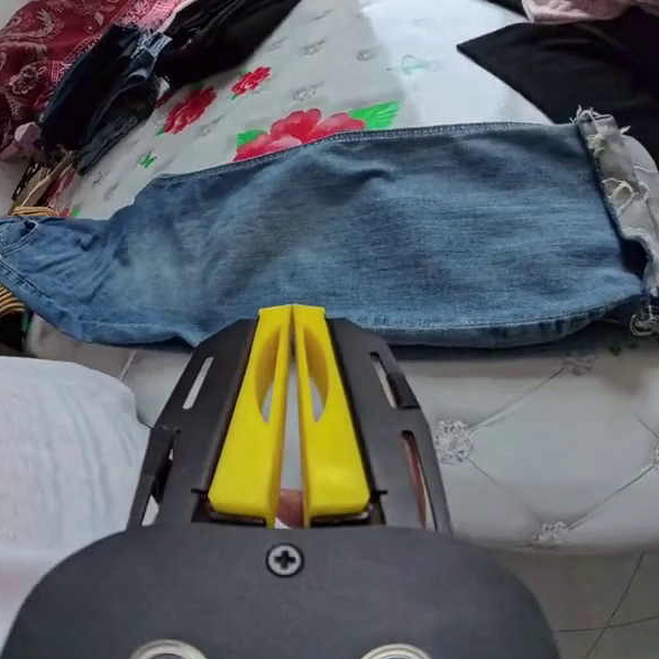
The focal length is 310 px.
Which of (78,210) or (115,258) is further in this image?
(78,210)

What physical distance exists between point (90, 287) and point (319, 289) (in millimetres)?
418

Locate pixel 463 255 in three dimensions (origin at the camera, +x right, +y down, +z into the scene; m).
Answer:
(0.122, -0.064, 0.269)

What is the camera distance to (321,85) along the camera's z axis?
414 mm

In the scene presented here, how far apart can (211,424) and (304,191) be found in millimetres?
316

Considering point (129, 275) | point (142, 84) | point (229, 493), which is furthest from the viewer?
point (142, 84)

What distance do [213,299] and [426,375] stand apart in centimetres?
25.0

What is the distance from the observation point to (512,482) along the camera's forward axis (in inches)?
8.82

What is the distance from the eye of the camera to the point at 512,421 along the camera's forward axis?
236 mm

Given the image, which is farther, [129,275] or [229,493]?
[129,275]

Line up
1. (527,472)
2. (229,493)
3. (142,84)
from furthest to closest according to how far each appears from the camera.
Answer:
(142,84), (527,472), (229,493)

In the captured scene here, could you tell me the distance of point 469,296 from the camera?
0.857ft

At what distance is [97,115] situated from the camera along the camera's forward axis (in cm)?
61.3

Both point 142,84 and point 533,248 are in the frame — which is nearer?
point 533,248

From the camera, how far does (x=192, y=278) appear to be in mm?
378

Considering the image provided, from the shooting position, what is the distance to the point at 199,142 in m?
0.501

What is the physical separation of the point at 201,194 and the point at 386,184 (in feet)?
0.854

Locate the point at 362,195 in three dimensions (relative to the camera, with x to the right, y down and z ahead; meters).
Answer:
(0.037, -0.138, 0.312)

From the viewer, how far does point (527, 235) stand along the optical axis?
25.3 centimetres

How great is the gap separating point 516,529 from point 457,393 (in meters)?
0.132

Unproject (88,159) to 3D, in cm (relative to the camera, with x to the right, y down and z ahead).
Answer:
(-74.6, -54.3, 70.9)

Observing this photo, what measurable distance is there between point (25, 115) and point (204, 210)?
151.4cm

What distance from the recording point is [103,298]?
428 mm
